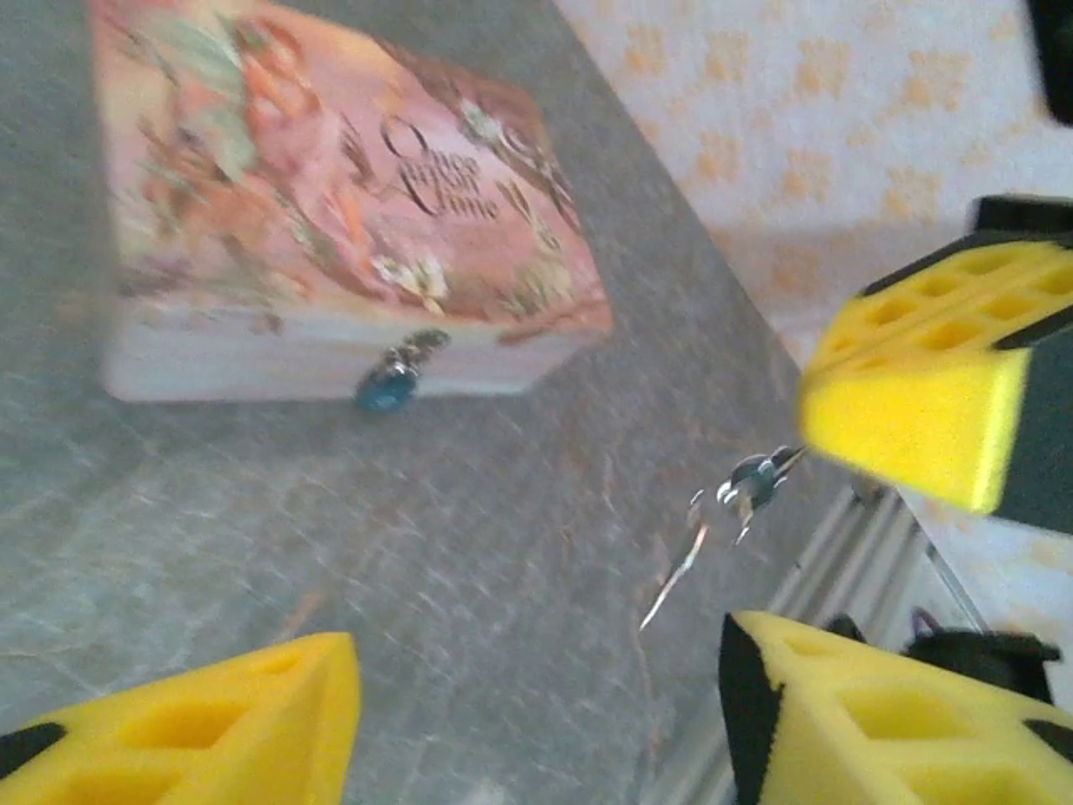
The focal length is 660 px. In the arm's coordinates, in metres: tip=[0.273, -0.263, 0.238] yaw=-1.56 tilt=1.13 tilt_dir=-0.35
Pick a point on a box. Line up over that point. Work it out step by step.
Box: pixel (329, 197)
Where the gripper would land: (187, 748)
Error right in the image ~ -0.014 m, after correcting for the viewing angle (in raw pixels, the point is right of the landing spot)
Error up in the image ~ 0.211 m
Image right, in the arm's axes = (cos(yaw), sin(yaw)) = (cos(-1.56), sin(-1.56)) = (0.011, -1.000)
Image up, in the arm's axes = (-sin(yaw), cos(yaw)) = (1.000, 0.011)
Move = error right * image right + error up * image up = -0.014 * (0.011, -1.000) + 0.211 * (1.000, 0.011) = (0.211, 0.016) m
New position = tip + move = (0.273, -0.263) + (0.211, 0.016) = (0.484, -0.247) m
Distance to move = sqrt(0.211**2 + 0.016**2) = 0.212 m
Lined up before moving (within 0.02 m)? 0.212 >= 0.02, so no
